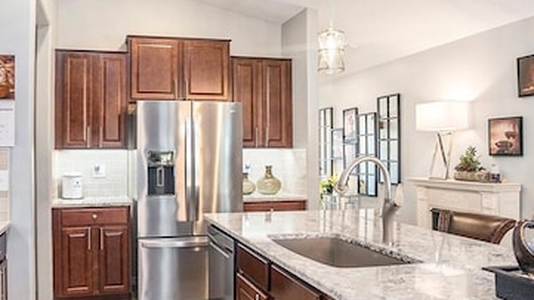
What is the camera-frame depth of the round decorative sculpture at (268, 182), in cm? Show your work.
Edge pixels: (268, 165), (268, 195)
Actual span parallel to the image plane: about 31.8 cm
Span in the image = 195 - 165 = 30 px
Focal length: about 490 px
Distance = focal length * actual span / span in the image = 490 * 31.8 / 30 = 519.4 cm
